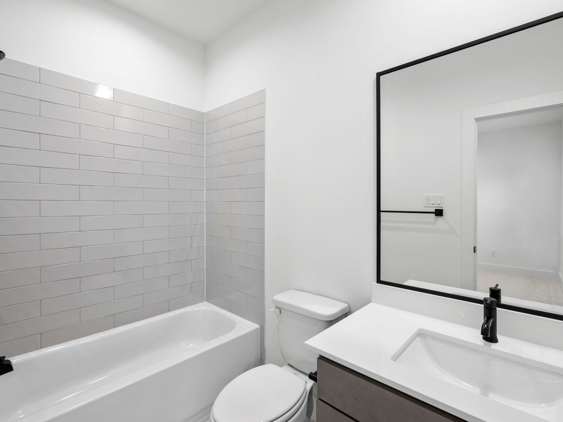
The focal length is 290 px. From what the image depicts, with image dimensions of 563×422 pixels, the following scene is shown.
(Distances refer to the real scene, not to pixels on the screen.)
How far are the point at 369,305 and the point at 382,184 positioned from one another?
1.99 ft

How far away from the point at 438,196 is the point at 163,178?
1943 millimetres

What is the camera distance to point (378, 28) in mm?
1456

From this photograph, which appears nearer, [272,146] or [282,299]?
[282,299]

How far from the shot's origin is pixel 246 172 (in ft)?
7.14

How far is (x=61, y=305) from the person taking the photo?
184 centimetres

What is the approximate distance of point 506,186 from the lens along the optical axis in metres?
1.12

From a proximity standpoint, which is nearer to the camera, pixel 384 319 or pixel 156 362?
pixel 384 319

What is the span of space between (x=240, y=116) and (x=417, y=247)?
62.2 inches

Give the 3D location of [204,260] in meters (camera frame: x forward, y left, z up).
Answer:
(2.60, 0.69, -0.44)

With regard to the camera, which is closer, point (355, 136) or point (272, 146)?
point (355, 136)

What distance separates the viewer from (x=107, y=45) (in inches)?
79.1

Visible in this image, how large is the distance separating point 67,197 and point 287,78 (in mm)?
1616

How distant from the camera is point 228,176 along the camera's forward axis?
2.34 metres

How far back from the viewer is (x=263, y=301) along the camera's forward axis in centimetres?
209

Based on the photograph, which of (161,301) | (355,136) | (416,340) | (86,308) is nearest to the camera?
(416,340)

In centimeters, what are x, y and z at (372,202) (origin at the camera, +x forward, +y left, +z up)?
(150, -48, 4)

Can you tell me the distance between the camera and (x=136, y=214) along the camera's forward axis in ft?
7.09

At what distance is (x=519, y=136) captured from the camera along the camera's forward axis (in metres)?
1.09

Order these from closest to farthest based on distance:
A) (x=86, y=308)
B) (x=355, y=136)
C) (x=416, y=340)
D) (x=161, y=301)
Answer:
(x=416, y=340) < (x=355, y=136) < (x=86, y=308) < (x=161, y=301)

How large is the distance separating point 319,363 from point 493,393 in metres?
0.59

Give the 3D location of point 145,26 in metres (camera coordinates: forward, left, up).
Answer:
(2.19, 1.04, 1.42)

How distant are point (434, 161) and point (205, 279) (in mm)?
2077
